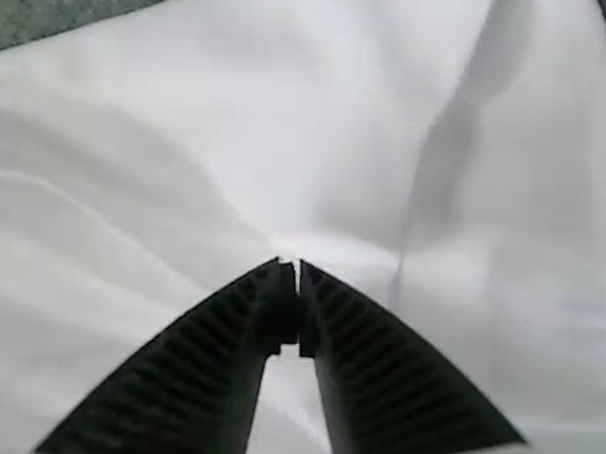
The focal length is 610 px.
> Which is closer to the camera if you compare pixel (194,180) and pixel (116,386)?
pixel (116,386)
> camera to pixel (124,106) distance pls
approx. 6 inches
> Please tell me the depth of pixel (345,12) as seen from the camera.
approx. 5 inches
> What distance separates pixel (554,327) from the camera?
approx. 6 inches
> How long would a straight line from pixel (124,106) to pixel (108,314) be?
approx. 2 inches
